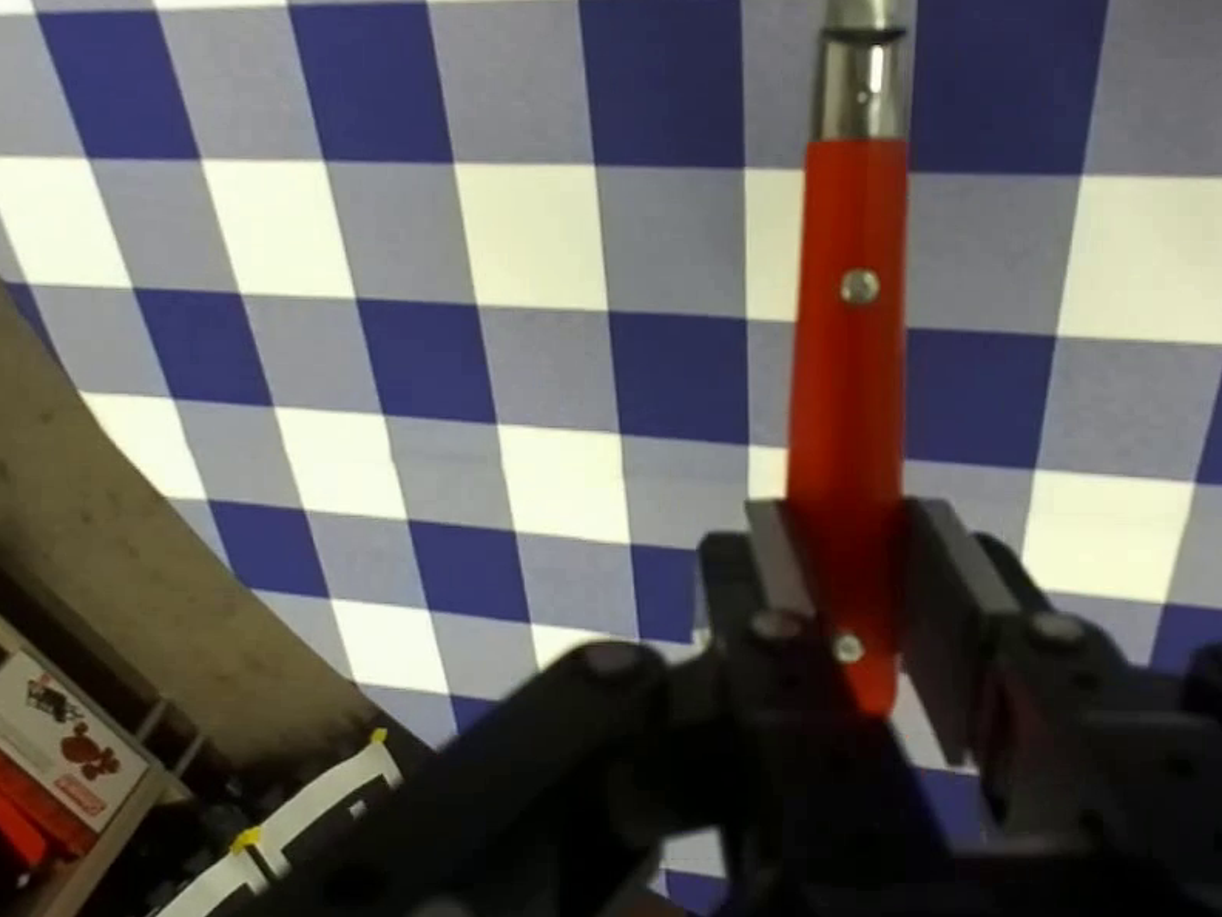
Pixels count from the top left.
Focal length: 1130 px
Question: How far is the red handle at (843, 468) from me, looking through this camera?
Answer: 15.6 cm

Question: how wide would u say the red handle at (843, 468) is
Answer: 1.5 cm

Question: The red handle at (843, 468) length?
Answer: 6.8 cm

